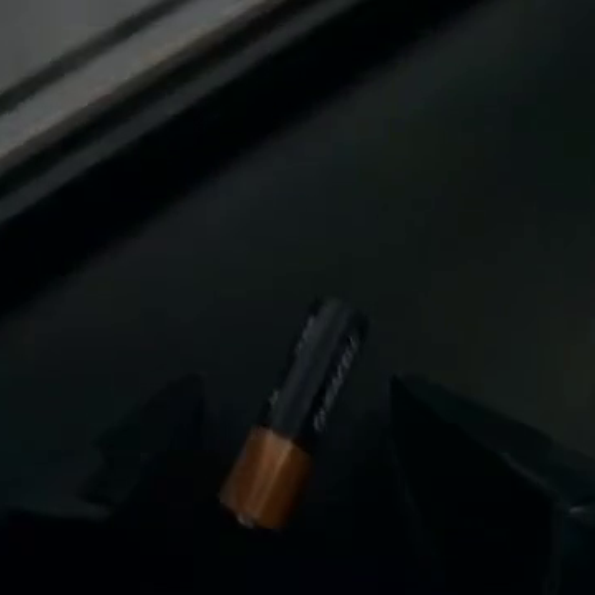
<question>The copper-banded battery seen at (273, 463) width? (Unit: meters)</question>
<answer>0.014 meters.</answer>
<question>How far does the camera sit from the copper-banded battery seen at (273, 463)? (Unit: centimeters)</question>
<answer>10.7 centimeters.</answer>
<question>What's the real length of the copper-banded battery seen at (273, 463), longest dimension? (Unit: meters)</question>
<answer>0.052 meters.</answer>
